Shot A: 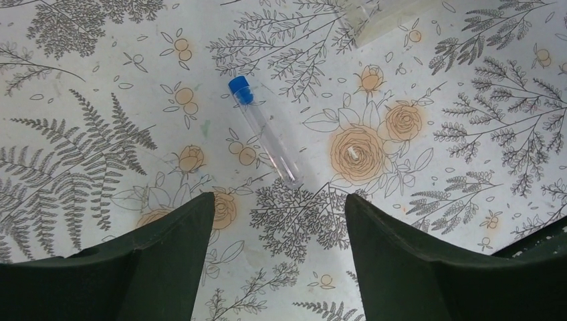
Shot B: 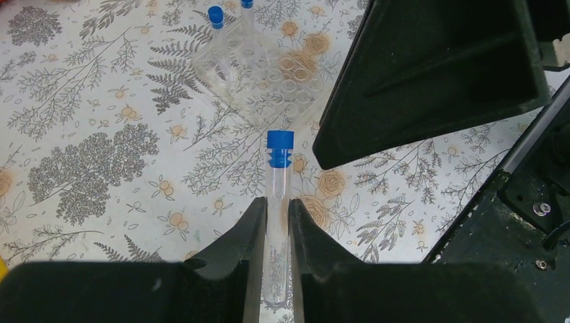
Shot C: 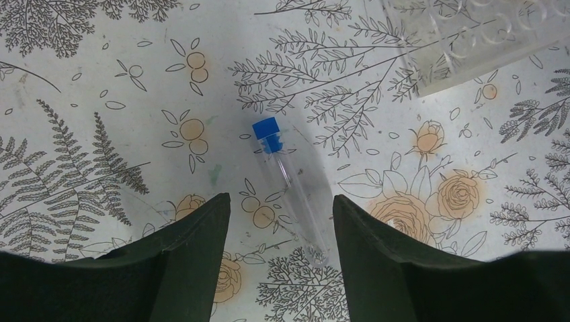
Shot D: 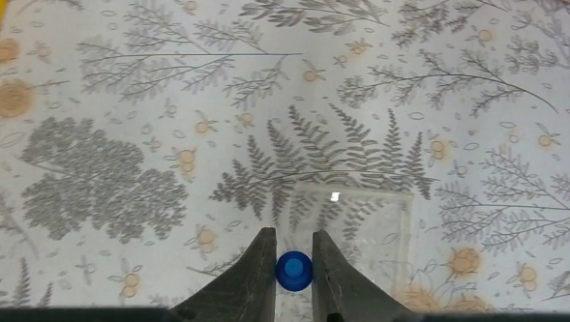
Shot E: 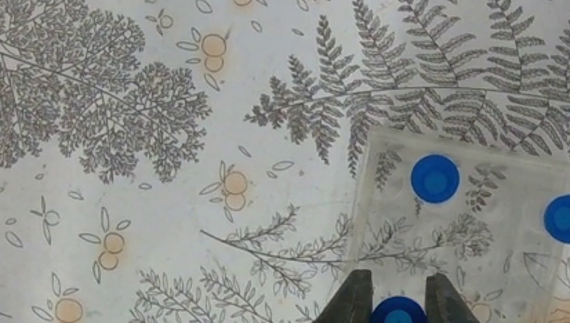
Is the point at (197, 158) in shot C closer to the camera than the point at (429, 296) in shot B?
no
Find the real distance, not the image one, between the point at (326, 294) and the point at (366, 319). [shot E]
13.8 cm
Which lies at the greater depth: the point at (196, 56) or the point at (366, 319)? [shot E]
the point at (196, 56)
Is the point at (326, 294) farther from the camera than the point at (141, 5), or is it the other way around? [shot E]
the point at (141, 5)
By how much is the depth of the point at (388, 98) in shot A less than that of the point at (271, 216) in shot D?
9.0 cm
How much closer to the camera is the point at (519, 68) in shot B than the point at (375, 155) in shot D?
20.4 cm
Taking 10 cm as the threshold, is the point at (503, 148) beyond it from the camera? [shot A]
yes
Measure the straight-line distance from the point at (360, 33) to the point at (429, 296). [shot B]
10.9 cm
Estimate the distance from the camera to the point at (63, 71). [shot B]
34.7 cm
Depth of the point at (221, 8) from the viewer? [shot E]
27.2 cm
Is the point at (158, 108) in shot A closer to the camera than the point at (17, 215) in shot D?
yes
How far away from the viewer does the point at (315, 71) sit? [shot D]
31.6 cm
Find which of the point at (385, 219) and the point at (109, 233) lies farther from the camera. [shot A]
the point at (109, 233)
